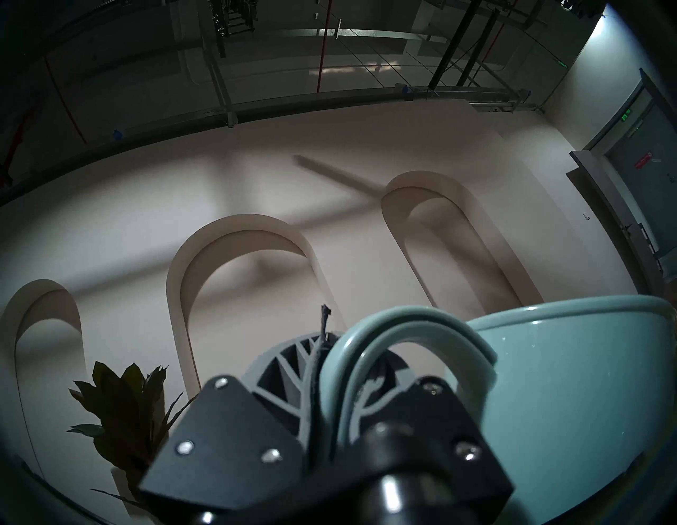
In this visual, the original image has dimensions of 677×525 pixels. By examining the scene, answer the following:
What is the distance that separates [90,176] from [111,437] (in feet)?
5.429

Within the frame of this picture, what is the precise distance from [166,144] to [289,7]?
260.6 centimetres

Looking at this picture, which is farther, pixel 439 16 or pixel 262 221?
pixel 439 16

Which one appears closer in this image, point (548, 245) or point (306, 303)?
point (306, 303)

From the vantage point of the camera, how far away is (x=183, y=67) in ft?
9.171

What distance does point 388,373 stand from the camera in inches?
3.43

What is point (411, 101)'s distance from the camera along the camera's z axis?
2.283 meters

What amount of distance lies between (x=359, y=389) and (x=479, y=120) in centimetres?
303.6

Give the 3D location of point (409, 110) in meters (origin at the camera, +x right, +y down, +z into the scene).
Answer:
(0.687, -1.361, 2.201)

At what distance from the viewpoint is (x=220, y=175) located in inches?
62.24

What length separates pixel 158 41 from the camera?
2.382 m

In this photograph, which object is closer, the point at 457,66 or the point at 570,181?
the point at 570,181

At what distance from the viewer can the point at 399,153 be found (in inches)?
74.94

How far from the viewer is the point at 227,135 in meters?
1.747

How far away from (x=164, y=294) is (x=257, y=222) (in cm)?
65.2

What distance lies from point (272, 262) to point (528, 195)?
210.0 cm

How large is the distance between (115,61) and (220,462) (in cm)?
417.7

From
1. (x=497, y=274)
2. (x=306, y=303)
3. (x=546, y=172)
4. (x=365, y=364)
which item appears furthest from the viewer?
(x=546, y=172)

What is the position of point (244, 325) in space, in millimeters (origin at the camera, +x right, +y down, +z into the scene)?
(-492, 358, 1388)

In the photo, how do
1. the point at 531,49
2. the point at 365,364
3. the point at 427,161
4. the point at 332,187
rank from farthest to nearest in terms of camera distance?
the point at 531,49
the point at 427,161
the point at 332,187
the point at 365,364

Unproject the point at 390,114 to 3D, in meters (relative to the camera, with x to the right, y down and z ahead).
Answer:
(0.492, -1.262, 2.119)

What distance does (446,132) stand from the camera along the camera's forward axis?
213.2cm

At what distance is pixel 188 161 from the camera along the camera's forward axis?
1.599 m
